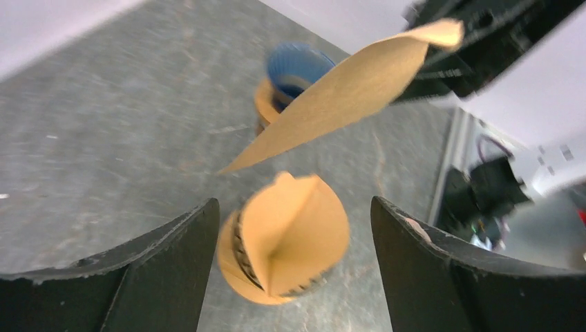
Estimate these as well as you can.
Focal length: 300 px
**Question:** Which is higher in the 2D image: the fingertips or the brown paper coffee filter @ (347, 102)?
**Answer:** the brown paper coffee filter @ (347, 102)

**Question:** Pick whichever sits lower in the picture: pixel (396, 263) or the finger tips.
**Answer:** pixel (396, 263)

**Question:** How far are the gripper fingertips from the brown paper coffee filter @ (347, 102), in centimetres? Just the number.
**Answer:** 5.6

